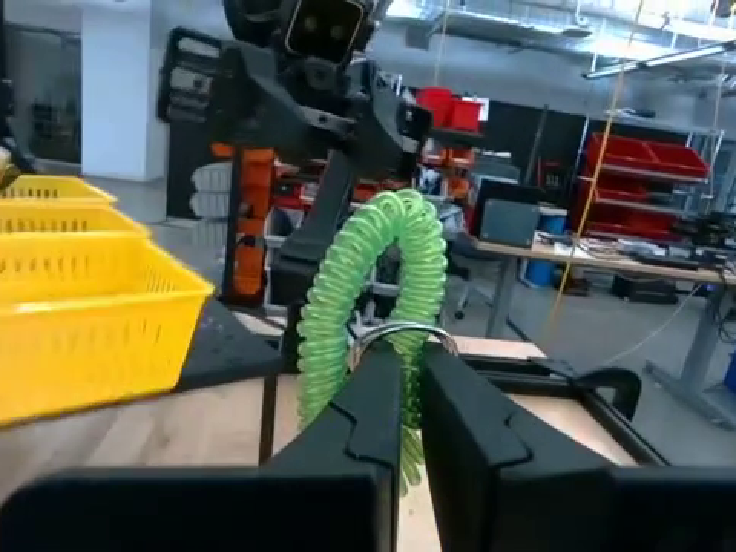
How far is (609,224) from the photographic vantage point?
4.653m

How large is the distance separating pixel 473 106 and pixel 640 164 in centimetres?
319.9

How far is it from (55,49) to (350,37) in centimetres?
552.1

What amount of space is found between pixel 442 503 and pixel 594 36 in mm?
5334

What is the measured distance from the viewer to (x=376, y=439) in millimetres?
63

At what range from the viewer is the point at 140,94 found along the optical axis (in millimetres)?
4744

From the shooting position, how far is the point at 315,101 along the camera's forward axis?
0.323 metres

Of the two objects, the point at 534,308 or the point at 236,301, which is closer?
the point at 236,301

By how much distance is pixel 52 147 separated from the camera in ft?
15.678

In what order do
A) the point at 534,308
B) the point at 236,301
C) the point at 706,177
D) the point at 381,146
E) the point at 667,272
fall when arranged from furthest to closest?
the point at 706,177, the point at 534,308, the point at 236,301, the point at 667,272, the point at 381,146

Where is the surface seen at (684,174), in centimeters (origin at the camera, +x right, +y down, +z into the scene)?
(289.8, -93.5, 456.2)

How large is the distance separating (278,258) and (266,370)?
0.994 ft

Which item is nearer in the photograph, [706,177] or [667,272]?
[667,272]

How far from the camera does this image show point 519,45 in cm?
463.2

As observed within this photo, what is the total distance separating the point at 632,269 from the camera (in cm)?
221.6

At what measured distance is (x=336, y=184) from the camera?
62.7 cm

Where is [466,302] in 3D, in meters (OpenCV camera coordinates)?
(0.715, 0.195, 3.611)
